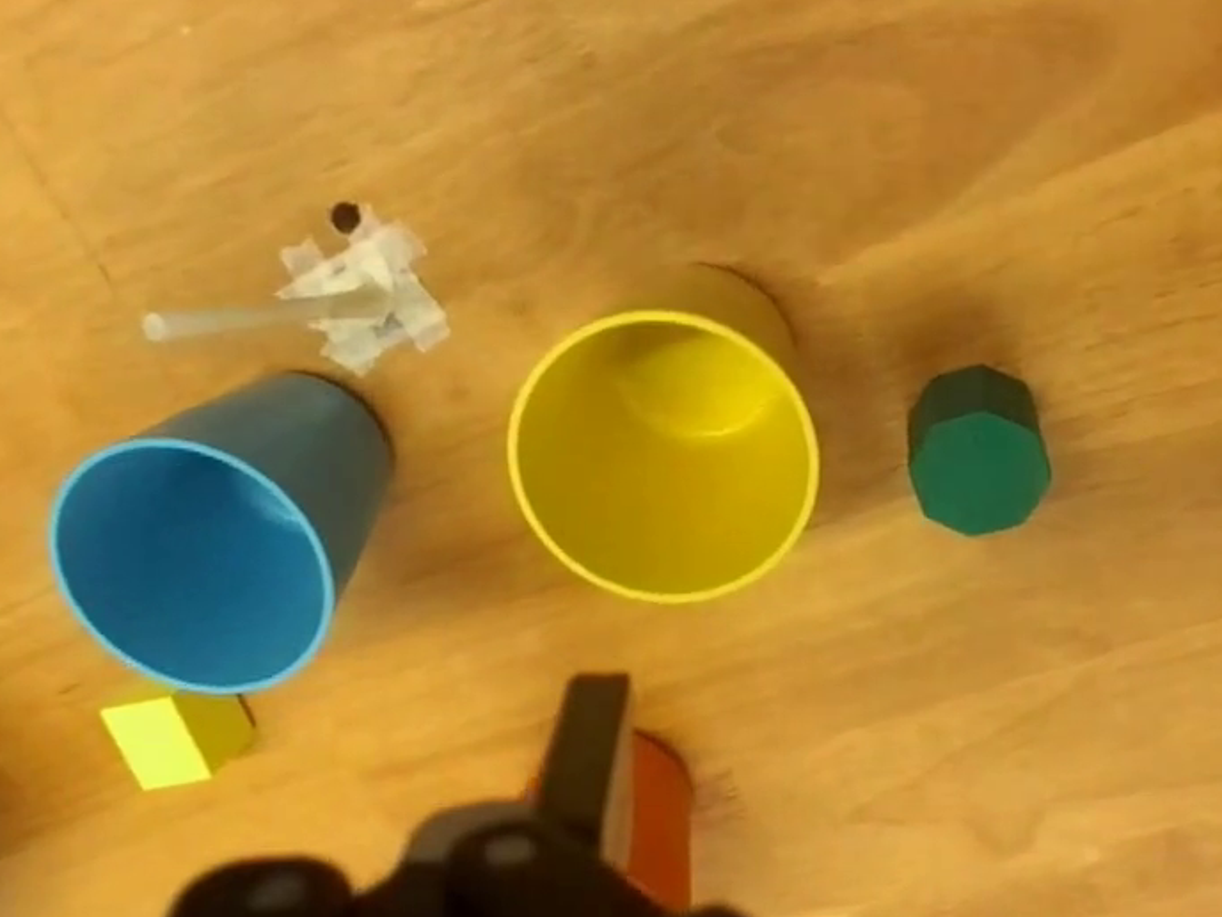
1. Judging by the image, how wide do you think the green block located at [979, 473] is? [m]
Just about 0.037m.
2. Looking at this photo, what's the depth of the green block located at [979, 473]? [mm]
Approximately 362mm.
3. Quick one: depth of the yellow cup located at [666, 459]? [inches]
The depth is 15.4in.
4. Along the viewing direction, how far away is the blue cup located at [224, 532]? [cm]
41.5cm from the camera.
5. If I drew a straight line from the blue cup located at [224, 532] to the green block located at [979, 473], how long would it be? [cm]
Straight line: 23.7cm.
